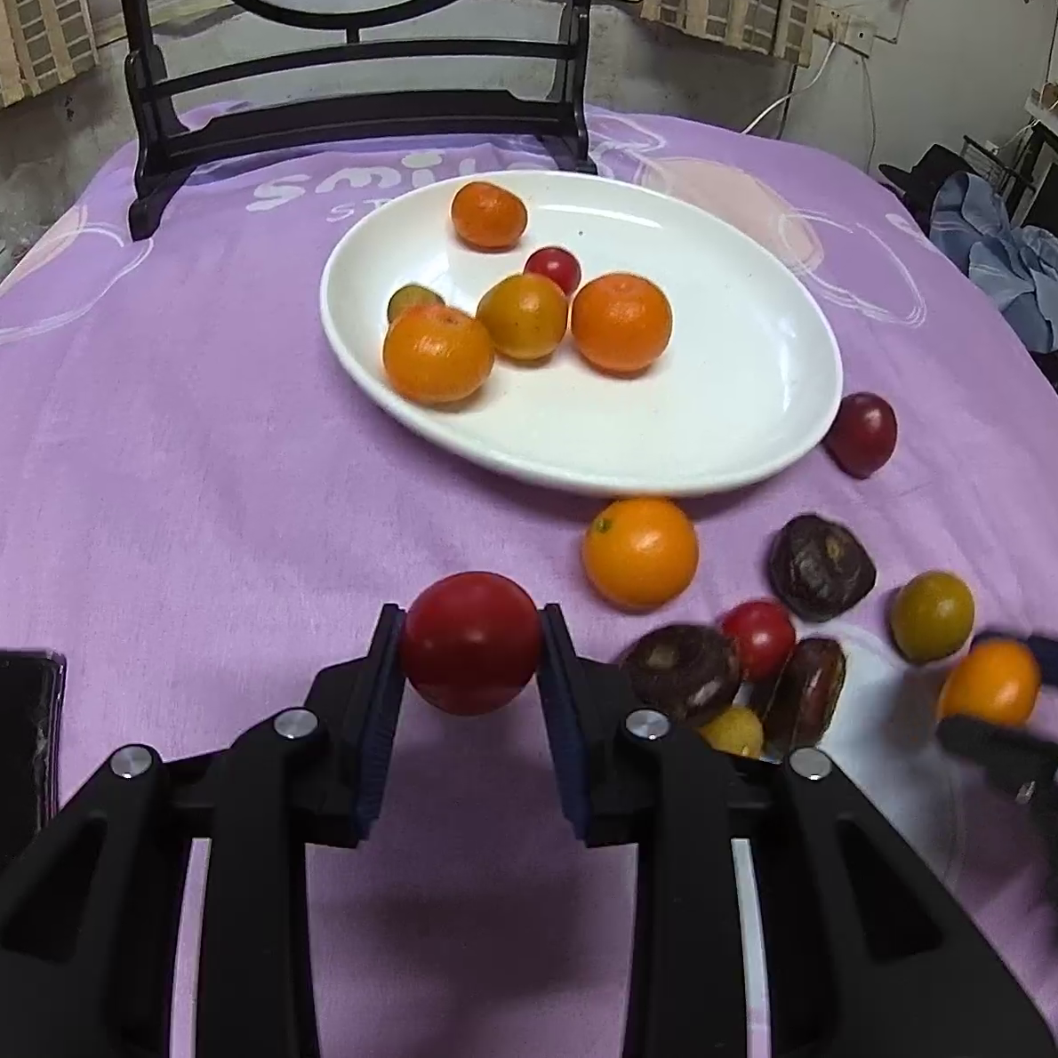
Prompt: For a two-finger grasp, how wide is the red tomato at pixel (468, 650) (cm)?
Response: 2.8 cm

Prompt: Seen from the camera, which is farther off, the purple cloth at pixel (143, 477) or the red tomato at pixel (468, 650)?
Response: the purple cloth

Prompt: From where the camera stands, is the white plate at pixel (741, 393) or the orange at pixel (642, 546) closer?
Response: the orange

